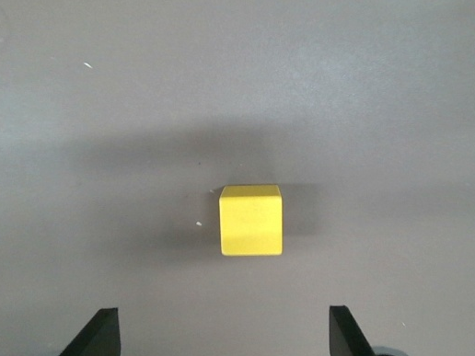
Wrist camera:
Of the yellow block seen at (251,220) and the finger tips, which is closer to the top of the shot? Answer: The yellow block seen at (251,220) is nearer the top of the shot than the finger tips.
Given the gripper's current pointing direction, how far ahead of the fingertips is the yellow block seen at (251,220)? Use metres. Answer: 0.124 metres or so.
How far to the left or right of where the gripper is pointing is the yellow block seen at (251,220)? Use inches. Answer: Roughly 0.6 inches right.
